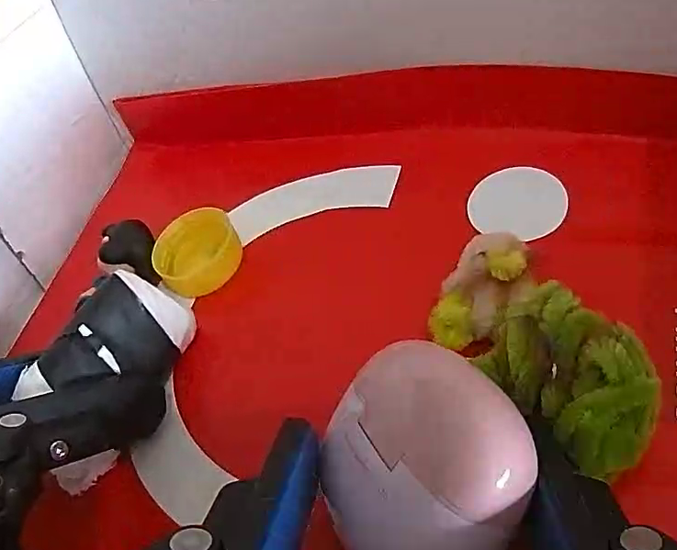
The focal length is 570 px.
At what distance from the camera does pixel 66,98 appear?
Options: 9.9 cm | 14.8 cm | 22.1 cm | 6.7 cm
22.1 cm
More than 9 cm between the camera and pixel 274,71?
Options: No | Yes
Yes
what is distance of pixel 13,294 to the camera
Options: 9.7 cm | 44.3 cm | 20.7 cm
20.7 cm
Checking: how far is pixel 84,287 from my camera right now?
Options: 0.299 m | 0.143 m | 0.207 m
0.207 m
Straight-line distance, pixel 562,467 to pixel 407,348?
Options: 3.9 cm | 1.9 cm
3.9 cm
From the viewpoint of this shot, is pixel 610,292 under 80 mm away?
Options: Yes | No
No
